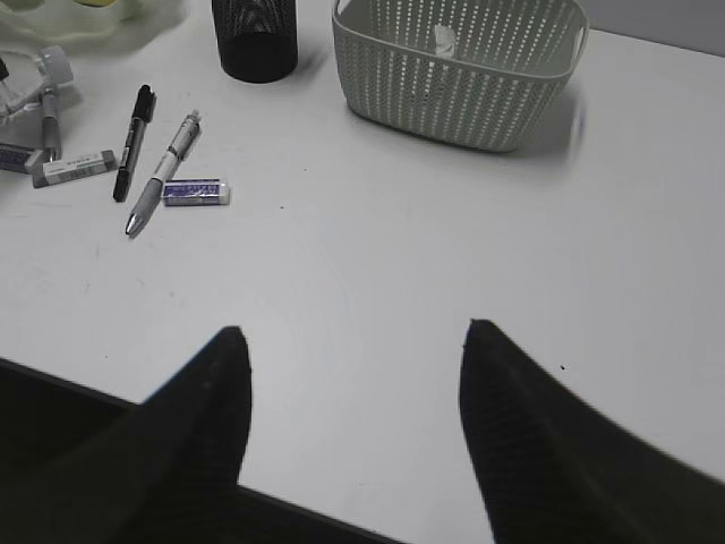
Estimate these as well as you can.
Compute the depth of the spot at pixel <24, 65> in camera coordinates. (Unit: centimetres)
52.7
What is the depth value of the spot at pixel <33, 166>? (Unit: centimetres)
43.9
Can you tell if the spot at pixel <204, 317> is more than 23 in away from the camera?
No
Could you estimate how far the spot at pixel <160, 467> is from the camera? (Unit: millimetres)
70
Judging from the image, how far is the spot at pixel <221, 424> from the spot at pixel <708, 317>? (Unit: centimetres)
40.3
